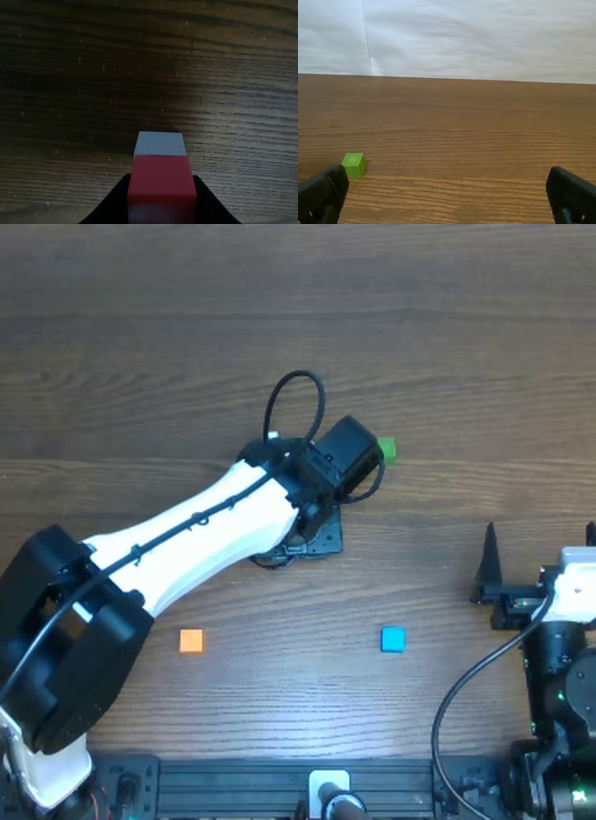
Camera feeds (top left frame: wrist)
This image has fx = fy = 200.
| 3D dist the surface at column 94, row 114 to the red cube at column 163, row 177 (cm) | 6.0 |
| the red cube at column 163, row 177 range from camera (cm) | 8.0 |
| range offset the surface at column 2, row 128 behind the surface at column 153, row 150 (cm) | 2.5 |
